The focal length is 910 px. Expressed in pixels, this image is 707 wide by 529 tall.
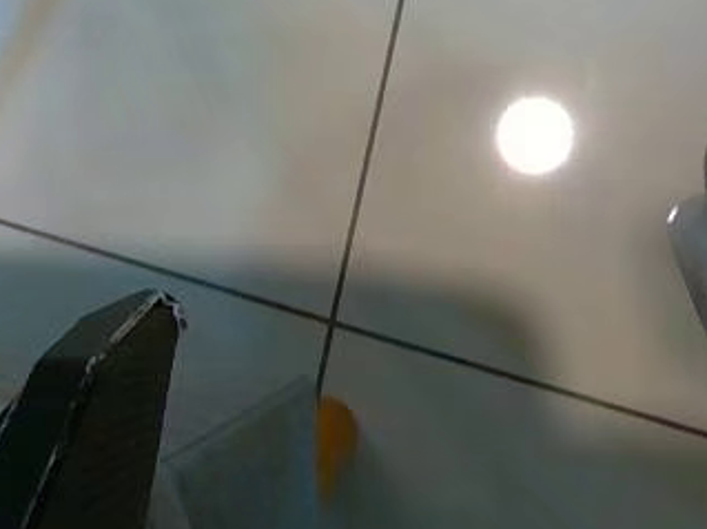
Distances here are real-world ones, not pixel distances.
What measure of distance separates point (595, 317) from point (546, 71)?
143 millimetres

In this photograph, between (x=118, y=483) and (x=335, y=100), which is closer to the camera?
(x=118, y=483)

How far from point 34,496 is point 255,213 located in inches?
19.83

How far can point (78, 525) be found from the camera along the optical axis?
0.265ft

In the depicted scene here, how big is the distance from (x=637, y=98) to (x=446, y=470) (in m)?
0.24

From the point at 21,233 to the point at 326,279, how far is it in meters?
0.23

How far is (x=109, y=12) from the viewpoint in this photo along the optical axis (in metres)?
0.61

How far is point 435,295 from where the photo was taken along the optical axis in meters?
0.54

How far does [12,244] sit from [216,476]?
1.467ft

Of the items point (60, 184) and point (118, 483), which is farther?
point (60, 184)

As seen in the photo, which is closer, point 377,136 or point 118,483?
point 118,483

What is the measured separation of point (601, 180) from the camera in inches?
19.65

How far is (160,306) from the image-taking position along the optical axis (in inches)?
4.51

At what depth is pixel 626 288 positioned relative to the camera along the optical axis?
0.49 metres

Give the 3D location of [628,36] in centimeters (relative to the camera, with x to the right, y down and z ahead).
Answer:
(15.3, -12.7, 49.2)

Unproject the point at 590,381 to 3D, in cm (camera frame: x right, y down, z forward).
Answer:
(13.3, 6.6, 50.4)

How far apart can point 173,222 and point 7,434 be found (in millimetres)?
520

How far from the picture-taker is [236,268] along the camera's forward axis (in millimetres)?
580

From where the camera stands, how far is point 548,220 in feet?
1.68

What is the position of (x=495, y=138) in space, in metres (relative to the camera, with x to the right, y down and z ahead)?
(0.083, -0.074, 0.523)

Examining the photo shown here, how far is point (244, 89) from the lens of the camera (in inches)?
22.73
